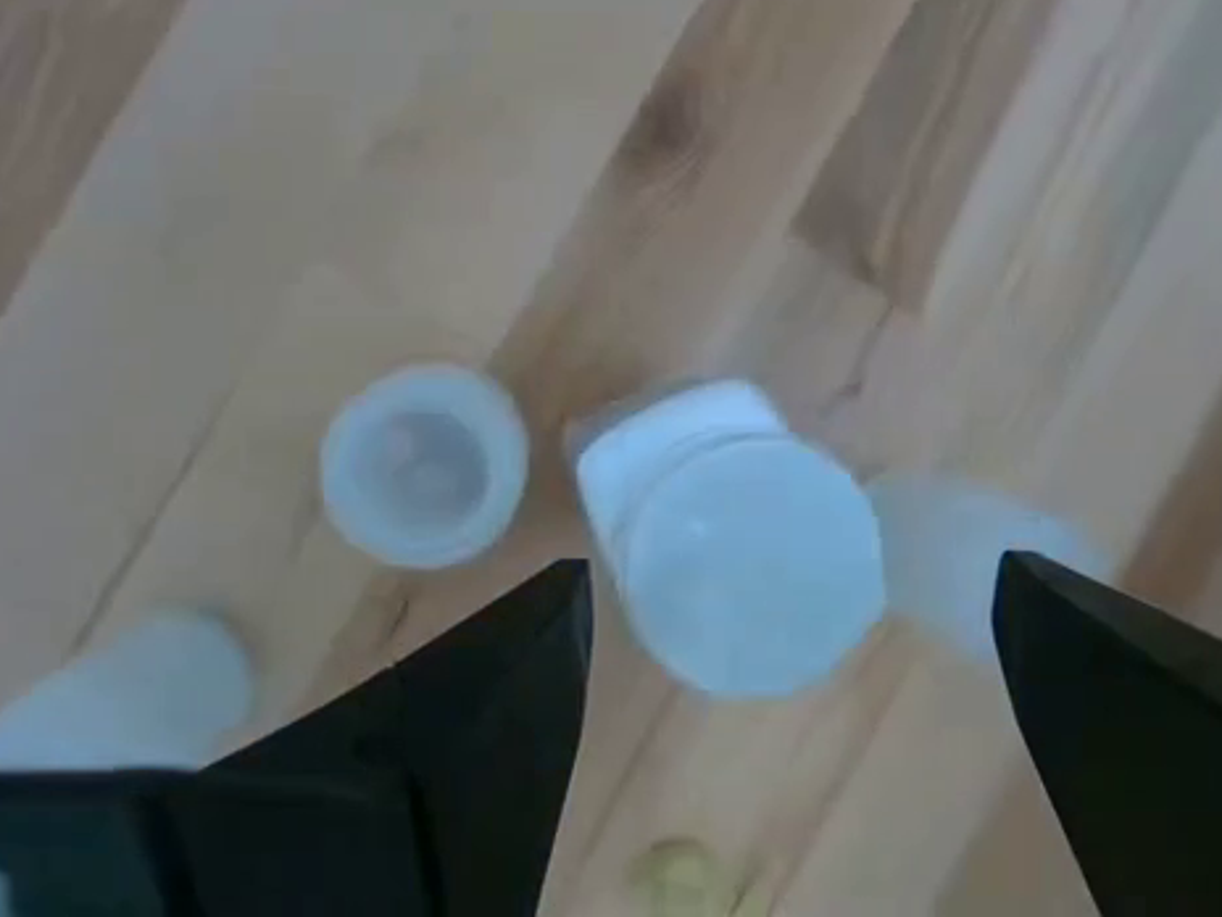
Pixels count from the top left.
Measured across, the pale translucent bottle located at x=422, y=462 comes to 32 mm.
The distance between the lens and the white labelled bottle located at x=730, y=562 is 126 mm.
